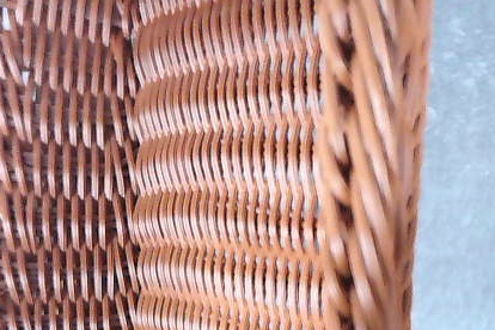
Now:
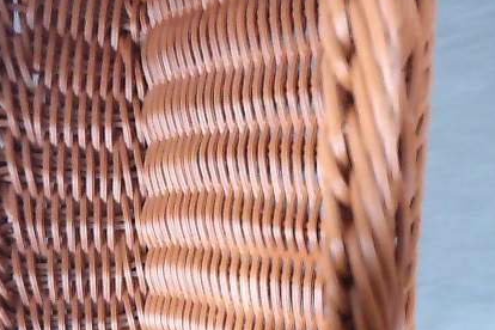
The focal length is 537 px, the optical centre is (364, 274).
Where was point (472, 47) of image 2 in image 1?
hidden
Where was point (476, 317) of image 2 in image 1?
out of view
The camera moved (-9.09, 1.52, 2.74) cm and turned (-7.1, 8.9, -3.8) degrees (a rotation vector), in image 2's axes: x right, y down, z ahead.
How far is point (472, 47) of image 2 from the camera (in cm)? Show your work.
Match in image 1: hidden, so can't triangulate
Depth ≈ 30.5 cm
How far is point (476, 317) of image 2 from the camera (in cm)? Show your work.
Match in image 1: out of view, so can't triangulate
Depth ≈ 31.6 cm
